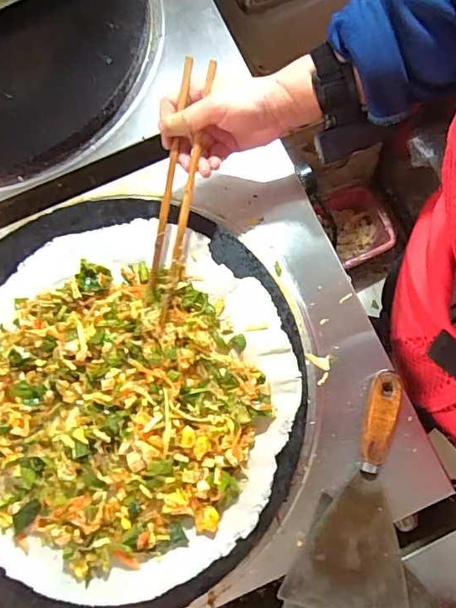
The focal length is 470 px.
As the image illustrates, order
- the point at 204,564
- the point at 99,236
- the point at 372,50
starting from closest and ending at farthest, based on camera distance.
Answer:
the point at 372,50 < the point at 204,564 < the point at 99,236

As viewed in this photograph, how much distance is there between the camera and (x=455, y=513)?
44.5 centimetres

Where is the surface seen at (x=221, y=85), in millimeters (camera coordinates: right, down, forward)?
(-3, -208, 426)

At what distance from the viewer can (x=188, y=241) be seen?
0.48m

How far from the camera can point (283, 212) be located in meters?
0.52

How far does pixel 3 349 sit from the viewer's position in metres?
0.49

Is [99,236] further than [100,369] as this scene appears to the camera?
Yes

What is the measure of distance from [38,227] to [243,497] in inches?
13.59

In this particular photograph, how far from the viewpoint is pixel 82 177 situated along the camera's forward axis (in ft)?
1.87

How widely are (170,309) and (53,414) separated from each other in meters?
0.15

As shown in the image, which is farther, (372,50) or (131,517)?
(131,517)

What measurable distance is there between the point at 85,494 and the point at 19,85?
0.45 metres

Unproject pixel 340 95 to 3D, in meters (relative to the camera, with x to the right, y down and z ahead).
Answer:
(0.104, -0.191, 0.398)

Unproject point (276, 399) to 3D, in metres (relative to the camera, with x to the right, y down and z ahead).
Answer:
(0.049, 0.084, 0.440)

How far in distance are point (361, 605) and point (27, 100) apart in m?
0.62

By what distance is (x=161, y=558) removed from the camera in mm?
430

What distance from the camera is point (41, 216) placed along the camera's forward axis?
0.54 meters

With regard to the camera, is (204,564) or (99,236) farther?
(99,236)

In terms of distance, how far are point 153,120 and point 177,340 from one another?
0.28m

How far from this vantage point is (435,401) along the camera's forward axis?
0.42 metres

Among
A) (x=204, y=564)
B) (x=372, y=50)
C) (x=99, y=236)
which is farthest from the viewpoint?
(x=99, y=236)

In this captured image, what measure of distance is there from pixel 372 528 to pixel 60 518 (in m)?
0.28

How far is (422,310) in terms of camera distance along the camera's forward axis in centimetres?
40.6
